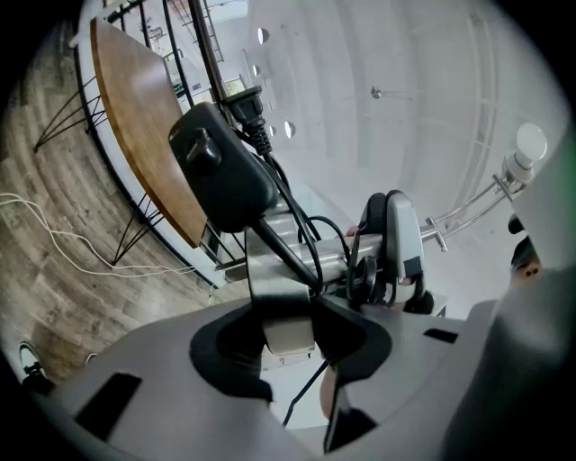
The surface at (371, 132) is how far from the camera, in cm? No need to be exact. 251
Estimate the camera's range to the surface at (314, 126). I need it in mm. 4301
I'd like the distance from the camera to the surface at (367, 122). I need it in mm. 2448
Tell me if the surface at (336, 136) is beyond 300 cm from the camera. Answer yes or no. yes
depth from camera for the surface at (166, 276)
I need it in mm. 937
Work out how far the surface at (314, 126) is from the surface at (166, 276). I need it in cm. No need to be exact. 583
